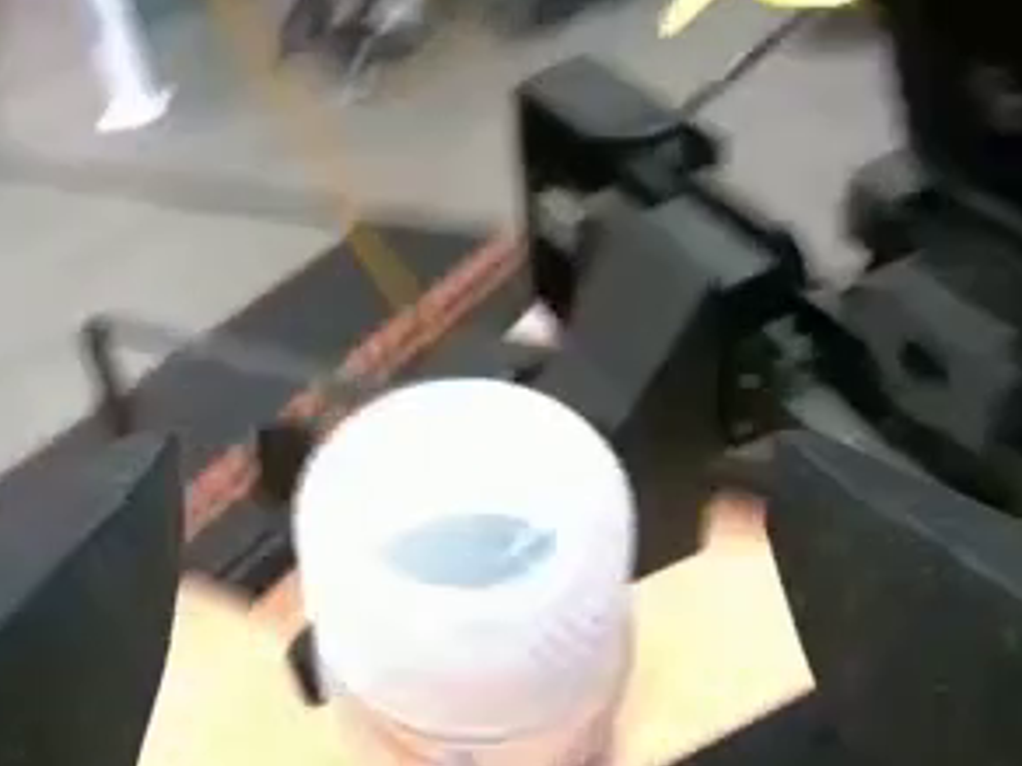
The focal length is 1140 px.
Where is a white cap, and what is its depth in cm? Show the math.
Pixel: (467, 494)
Edges: (463, 383), (463, 736)
Size in pixels = 736 - 383 = 353 px
Physical size ≈ 3.3 cm
Depth = focal length × physical size / size in pixels = 1140 × 3.3 / 353 = 10.7 cm
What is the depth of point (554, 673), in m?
0.098
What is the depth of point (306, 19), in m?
4.676
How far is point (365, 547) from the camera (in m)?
0.102
